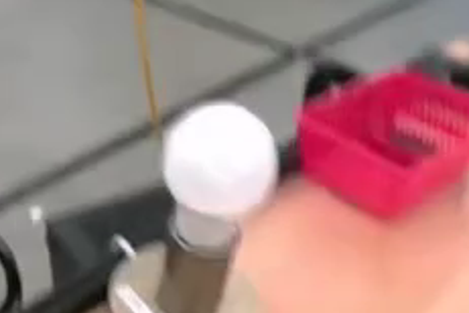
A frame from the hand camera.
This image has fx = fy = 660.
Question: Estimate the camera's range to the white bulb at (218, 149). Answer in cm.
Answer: Approx. 31.3 cm.

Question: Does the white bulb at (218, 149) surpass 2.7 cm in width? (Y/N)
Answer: Y.

